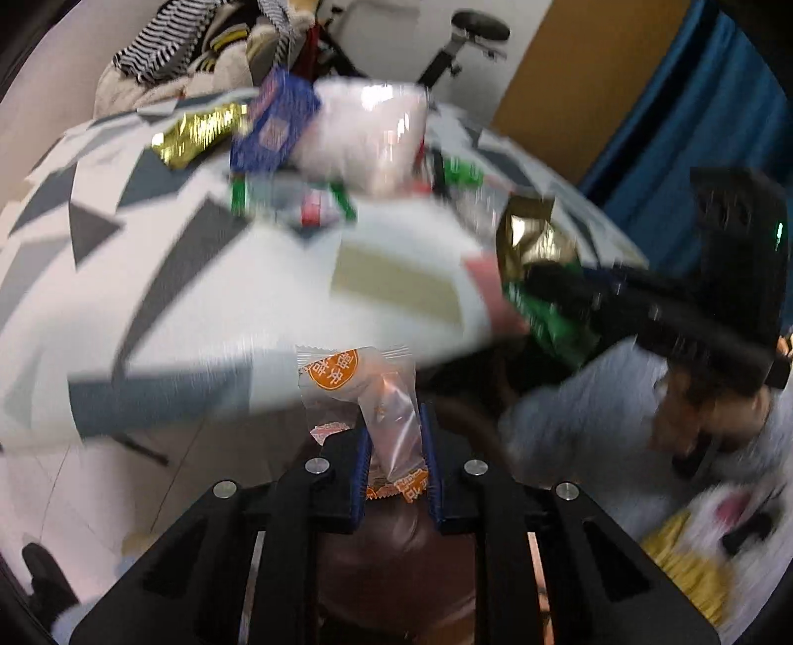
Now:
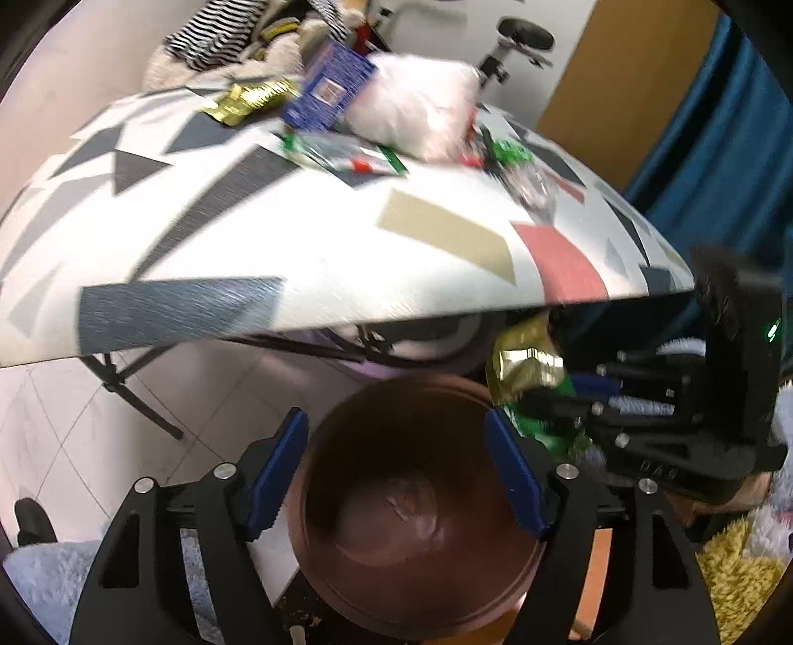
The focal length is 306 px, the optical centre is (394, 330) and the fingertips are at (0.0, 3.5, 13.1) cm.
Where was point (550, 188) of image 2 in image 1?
[500, 208]
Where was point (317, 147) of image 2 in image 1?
[266, 197]
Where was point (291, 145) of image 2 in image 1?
[240, 198]
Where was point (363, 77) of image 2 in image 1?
[307, 116]
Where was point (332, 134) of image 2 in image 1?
[280, 176]
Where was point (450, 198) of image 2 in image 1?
[399, 240]
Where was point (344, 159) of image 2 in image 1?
[292, 211]
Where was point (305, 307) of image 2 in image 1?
[274, 381]
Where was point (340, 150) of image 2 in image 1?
[287, 200]
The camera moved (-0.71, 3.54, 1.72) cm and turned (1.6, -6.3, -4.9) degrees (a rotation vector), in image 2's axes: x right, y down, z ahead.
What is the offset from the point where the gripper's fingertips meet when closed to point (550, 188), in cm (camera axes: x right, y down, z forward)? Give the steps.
In image 1: (500, 208)
Lens distortion: too large to triangulate
Depth by eye ≈ 21.8 cm
Right of the camera ≈ 13.4 cm
Down from the camera ≈ -12.2 cm
From the fingertips = (right, down, depth) - fingertips = (13.4, -12.2, 21.8) - (0.0, 3.5, 13.1) = (13.4, -15.7, 8.7) cm
Is that point where the fingertips would close? no
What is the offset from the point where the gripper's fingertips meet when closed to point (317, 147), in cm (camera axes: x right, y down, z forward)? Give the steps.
In image 1: (266, 197)
Lens distortion: too large to triangulate
Depth by eye ≈ 18.8 cm
Right of the camera ≈ -5.6 cm
Down from the camera ≈ -13.3 cm
From the fingertips = (right, down, depth) - fingertips = (-5.6, -13.3, 18.8) - (0.0, 3.5, 13.1) = (-5.6, -16.8, 5.7) cm
Is that point where the fingertips would close? no
